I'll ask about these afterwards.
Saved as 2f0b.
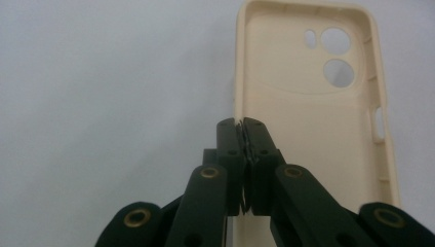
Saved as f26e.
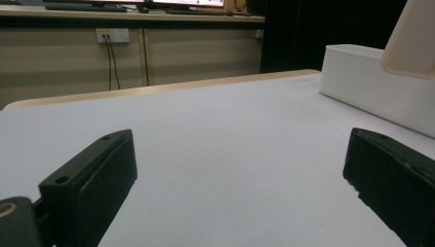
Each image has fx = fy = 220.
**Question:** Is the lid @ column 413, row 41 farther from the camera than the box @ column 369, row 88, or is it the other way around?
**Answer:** the box

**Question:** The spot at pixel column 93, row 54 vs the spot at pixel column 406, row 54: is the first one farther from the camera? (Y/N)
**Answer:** Y

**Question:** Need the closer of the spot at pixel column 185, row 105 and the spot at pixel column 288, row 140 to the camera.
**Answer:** the spot at pixel column 288, row 140

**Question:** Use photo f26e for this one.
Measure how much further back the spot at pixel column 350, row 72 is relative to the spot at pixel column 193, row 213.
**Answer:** about 0.208 m

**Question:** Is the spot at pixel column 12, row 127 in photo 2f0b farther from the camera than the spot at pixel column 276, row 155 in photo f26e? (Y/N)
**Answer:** N

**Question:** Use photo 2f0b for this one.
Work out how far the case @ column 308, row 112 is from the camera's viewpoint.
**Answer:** about 0.110 m

